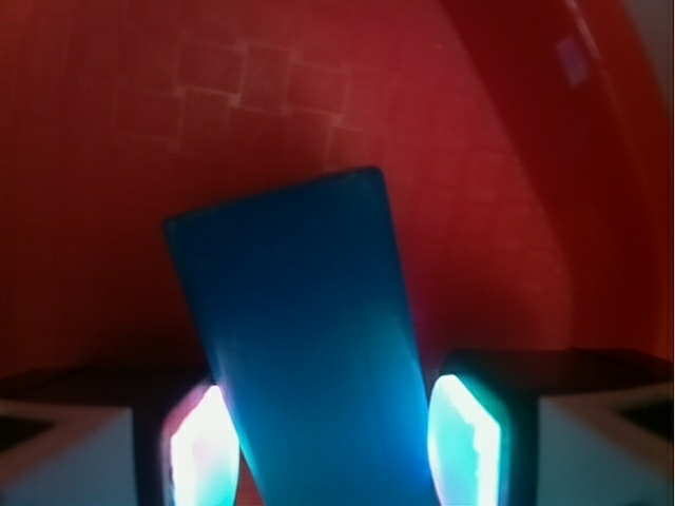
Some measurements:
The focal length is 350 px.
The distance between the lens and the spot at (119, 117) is 7cm.
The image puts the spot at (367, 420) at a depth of 7cm.
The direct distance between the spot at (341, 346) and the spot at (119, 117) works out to 7cm.
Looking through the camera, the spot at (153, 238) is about 8cm away.
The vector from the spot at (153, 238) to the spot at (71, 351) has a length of 3cm.
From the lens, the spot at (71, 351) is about 8cm away.
